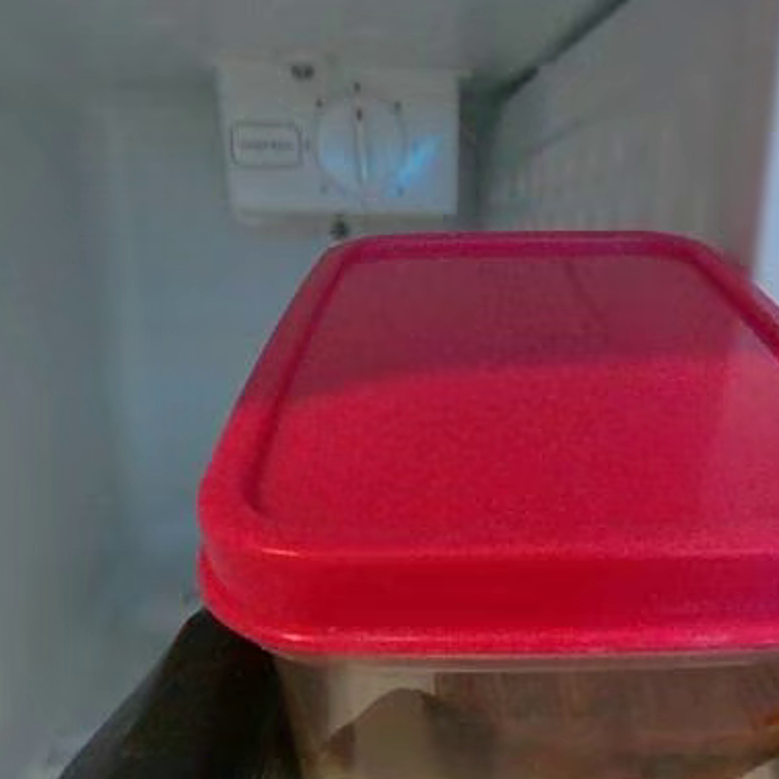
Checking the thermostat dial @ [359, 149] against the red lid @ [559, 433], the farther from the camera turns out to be the thermostat dial.
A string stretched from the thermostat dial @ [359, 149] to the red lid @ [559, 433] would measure 11.5 inches.
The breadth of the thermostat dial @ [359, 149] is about 1.4 inches.
